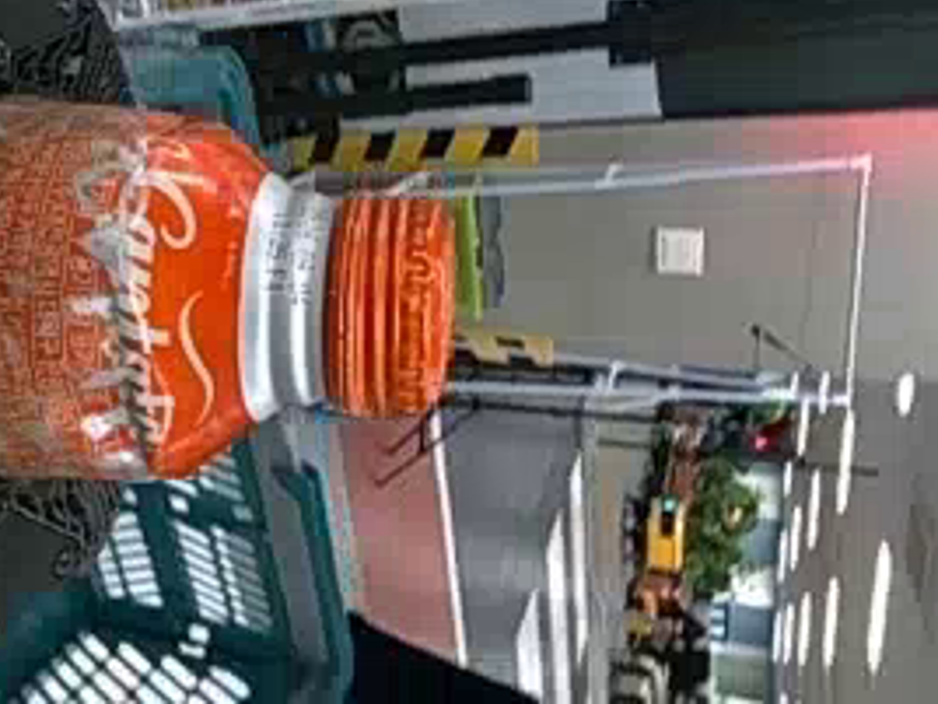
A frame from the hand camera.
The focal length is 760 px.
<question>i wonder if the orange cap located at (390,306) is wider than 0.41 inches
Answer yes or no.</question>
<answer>Yes.</answer>
